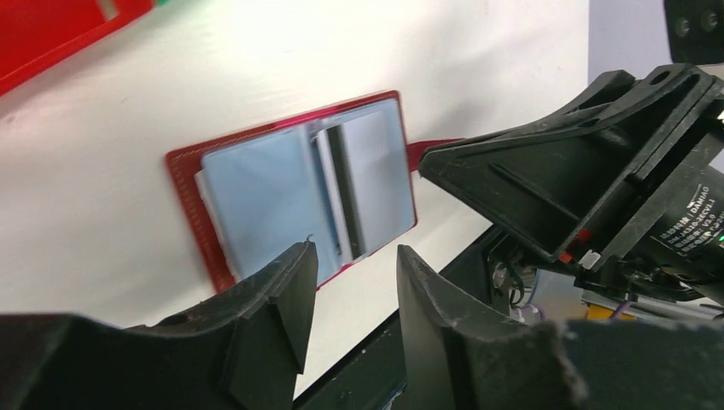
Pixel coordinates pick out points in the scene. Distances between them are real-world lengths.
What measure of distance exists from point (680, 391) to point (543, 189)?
170 mm

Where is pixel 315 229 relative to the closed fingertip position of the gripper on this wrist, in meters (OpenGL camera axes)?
(-0.026, 0.005, -0.068)

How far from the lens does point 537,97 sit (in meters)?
0.432

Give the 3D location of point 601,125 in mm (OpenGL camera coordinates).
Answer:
(106, 38, -165)

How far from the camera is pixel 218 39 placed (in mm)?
171

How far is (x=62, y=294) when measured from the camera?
142 mm

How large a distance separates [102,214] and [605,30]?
66.5 centimetres

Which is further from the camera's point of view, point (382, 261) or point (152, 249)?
point (382, 261)

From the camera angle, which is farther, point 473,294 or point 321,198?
point 473,294

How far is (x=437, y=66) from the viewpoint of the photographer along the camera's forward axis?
290mm

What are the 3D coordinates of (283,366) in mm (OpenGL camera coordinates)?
(-22, -40, -95)

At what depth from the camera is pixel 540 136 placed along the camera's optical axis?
0.582ft

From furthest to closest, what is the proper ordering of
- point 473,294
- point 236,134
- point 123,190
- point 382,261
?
point 473,294 → point 382,261 → point 236,134 → point 123,190

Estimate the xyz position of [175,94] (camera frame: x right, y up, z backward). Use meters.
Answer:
(-0.084, 0.050, -0.161)

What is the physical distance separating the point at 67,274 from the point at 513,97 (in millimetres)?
394

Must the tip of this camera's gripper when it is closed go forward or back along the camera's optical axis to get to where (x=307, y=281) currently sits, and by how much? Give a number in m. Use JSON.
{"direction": "back", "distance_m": 0.021}

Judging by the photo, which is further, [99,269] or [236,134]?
[236,134]

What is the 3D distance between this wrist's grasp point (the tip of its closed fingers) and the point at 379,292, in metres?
0.138

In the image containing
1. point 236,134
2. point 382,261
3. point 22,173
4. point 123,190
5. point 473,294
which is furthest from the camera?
point 473,294

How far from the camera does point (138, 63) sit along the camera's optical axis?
149mm

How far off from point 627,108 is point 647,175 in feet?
0.108

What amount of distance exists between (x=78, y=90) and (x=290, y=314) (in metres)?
0.119

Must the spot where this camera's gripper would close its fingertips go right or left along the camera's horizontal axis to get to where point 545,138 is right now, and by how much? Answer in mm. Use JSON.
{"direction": "right", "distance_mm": 91}

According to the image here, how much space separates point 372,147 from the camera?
0.802 ft

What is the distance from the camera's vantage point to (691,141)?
0.160m

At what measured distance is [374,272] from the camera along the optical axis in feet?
0.890
